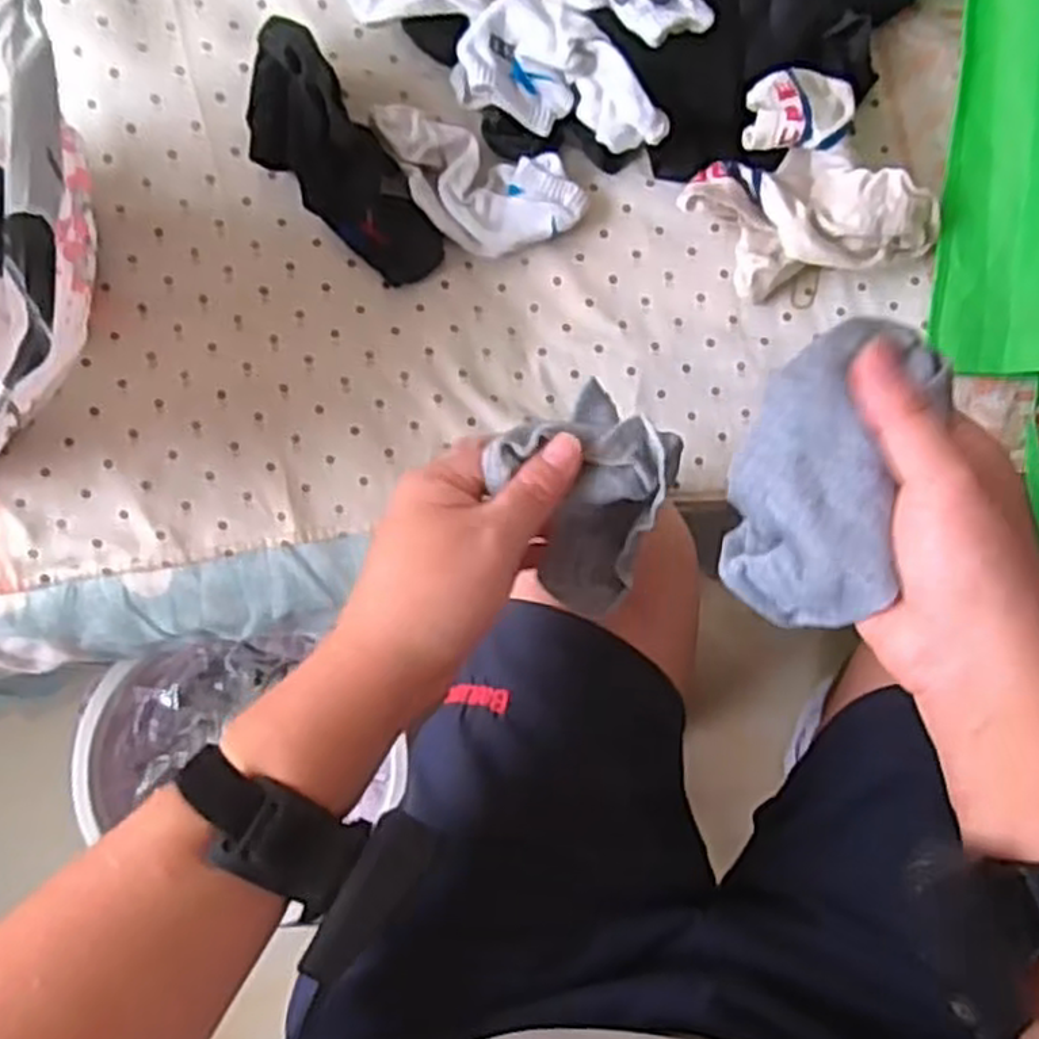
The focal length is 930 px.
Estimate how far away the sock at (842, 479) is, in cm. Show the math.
Opposite edges: (875, 319), (787, 628)
Actual size ~ 13.3 cm
Size in pixels = sqrt((875 - 787)**2 + (628 - 319)**2) = 321 px
Distance = focal length * actual size / size in pixels = 930 * 13.3 / 321 = 38.5 cm
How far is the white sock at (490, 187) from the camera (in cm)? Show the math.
Opposite edges: (373, 128), (588, 196)
Actual size ~ 14.4 cm
Size in pixels = sqrt((588 - 373)**2 + (196 - 128)**2) = 225 px
Distance = focal length * actual size / size in pixels = 930 * 14.4 / 225 = 59.5 cm
